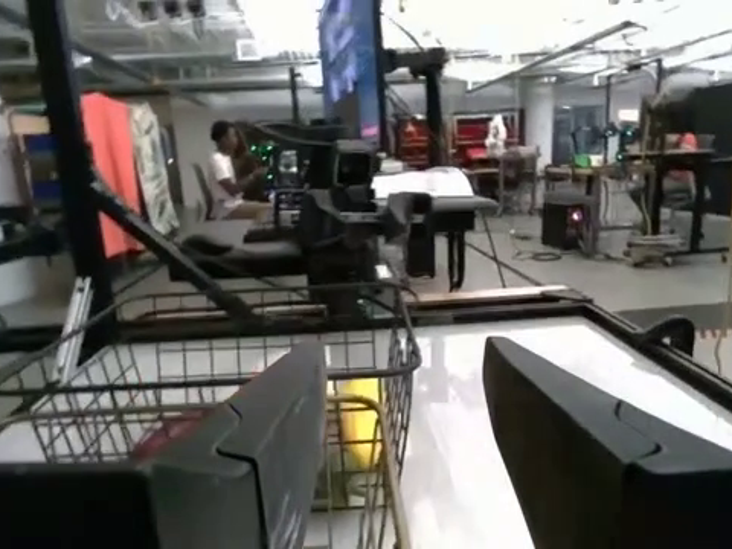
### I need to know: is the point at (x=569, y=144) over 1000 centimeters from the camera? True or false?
false

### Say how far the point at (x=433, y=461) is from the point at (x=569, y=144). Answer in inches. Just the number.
193.1

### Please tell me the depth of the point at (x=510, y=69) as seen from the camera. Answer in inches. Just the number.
176.8

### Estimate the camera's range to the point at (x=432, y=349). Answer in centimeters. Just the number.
68.2

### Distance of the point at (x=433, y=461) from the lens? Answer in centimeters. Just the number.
43.8

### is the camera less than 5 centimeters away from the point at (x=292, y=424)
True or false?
false

